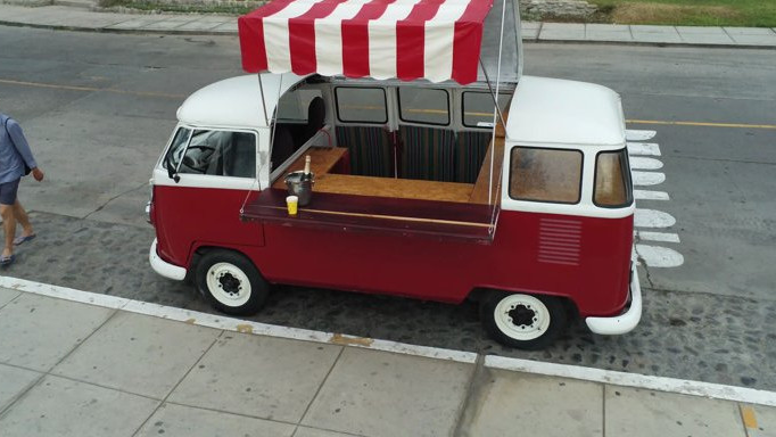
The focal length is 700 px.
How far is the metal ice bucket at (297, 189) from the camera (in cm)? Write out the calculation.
Opposite edges: (300, 170), (300, 206)
Actual span ≈ 31.2 cm
Apparent span = 206 − 170 = 36 px
Distance from the camera = focal length × actual span / apparent span = 700 × 31.2 / 36 = 606.7 cm
